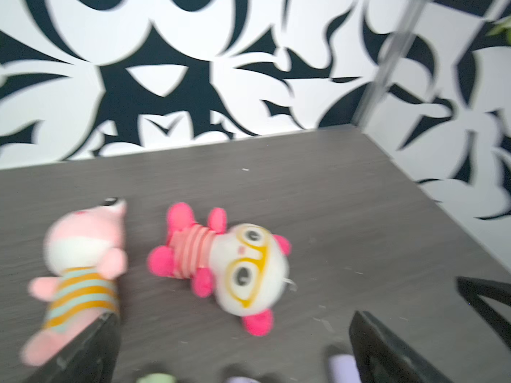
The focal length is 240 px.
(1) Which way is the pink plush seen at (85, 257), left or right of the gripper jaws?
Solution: left
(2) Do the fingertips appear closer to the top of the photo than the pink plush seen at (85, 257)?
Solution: no
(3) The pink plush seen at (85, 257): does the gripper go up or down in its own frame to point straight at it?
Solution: down
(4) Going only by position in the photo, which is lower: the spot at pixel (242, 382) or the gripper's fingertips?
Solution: the spot at pixel (242, 382)
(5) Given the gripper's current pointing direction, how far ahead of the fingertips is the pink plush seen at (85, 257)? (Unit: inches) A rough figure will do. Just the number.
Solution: 7
